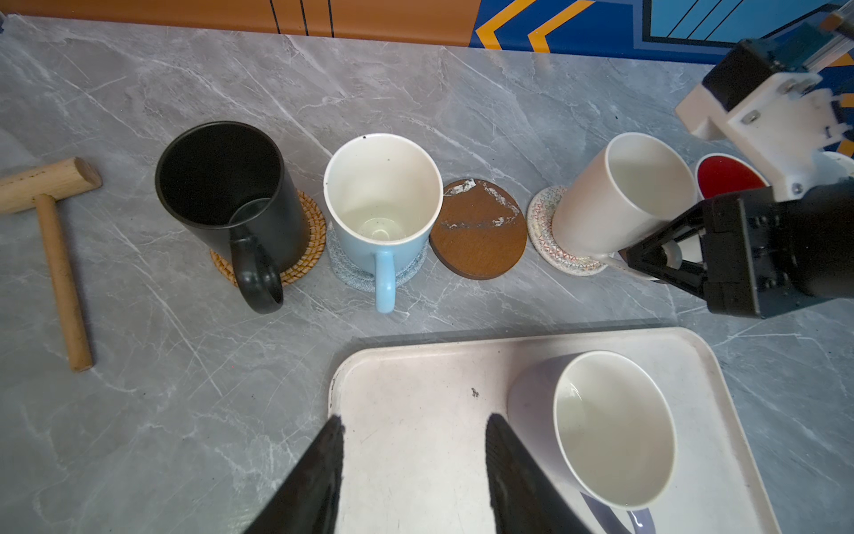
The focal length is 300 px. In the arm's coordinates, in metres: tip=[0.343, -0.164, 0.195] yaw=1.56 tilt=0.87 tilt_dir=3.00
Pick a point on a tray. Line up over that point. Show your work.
Tray: at (413, 399)
Going straight down, the gripper lands at: (382, 409)
Gap right in the picture ≈ 0.027 m
Gap up in the picture ≈ 0.007 m
Picture right, in the arm's axes = (cos(yaw), sin(yaw)) = (cos(1.56), sin(1.56)) = (0.011, 1.000)
Picture up, in the arm's axes = (-sin(yaw), cos(yaw)) = (-1.000, 0.011)
Move = gap right × picture right + gap up × picture up = 0.027 × (0.011, 1.000) + 0.007 × (-1.000, 0.011) = (-0.007, 0.027) m
New position = tip + move = (0.343, -0.164) + (-0.007, 0.027) = (0.336, -0.137) m
Distance to move = √((-0.007)² + 0.027²) = 0.028 m
Lined up before the move (within 0.02 m)? 0.028 ≥ 0.02, so no
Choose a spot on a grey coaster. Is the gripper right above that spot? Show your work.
Grey coaster: at (351, 275)
Going straight down, the gripper lands at: (382, 409)
Gap right in the picture ≈ -0.034 m
Gap up in the picture ≈ 0.112 m
Picture right, in the arm's axes = (cos(yaw), sin(yaw)) = (cos(1.56), sin(1.56)) = (0.011, 1.000)
Picture up, in the arm's axes = (-sin(yaw), cos(yaw)) = (-1.000, 0.011)
Move = gap right × picture right + gap up × picture up = -0.034 × (0.011, 1.000) + 0.112 × (-1.000, 0.011) = (-0.112, -0.033) m
New position = tip + move = (0.343, -0.164) + (-0.112, -0.033) = (0.231, -0.197) m
Distance to move = √((-0.112)² + (-0.033)²) = 0.117 m
Lined up (within 0.02 m)? 0.117 ≥ 0.02, so no
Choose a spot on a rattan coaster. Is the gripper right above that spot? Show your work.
Rattan coaster: at (298, 271)
Going straight down, the gripper lands at: (382, 409)
Gap right in the picture ≈ -0.084 m
Gap up in the picture ≈ 0.114 m
Picture right, in the arm's axes = (cos(yaw), sin(yaw)) = (cos(1.56), sin(1.56)) = (0.011, 1.000)
Picture up, in the arm's axes = (-sin(yaw), cos(yaw)) = (-1.000, 0.011)
Move = gap right × picture right + gap up × picture up = -0.084 × (0.011, 1.000) + 0.114 × (-1.000, 0.011) = (-0.115, -0.083) m
New position = tip + move = (0.343, -0.164) + (-0.115, -0.083) = (0.228, -0.247) m
Distance to move = √((-0.115)² + (-0.083)²) = 0.142 m
Lined up (within 0.02 m)? 0.142 ≥ 0.02, so no
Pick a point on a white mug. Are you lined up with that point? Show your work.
White mug: at (612, 186)
Going straight down, the gripper lands at: (382, 409)
Gap right in the picture ≈ 0.167 m
Gap up in the picture ≈ 0.150 m
Picture right, in the arm's axes = (cos(yaw), sin(yaw)) = (cos(1.56), sin(1.56)) = (0.011, 1.000)
Picture up, in the arm's axes = (-sin(yaw), cos(yaw)) = (-1.000, 0.011)
Move = gap right × picture right + gap up × picture up = 0.167 × (0.011, 1.000) + 0.150 × (-1.000, 0.011) = (-0.148, 0.169) m
New position = tip + move = (0.343, -0.164) + (-0.148, 0.169) = (0.195, 0.005) m
Distance to move = √((-0.148)² + 0.169²) = 0.225 m
Lined up (within 0.02 m)? 0.225 ≥ 0.02, so no
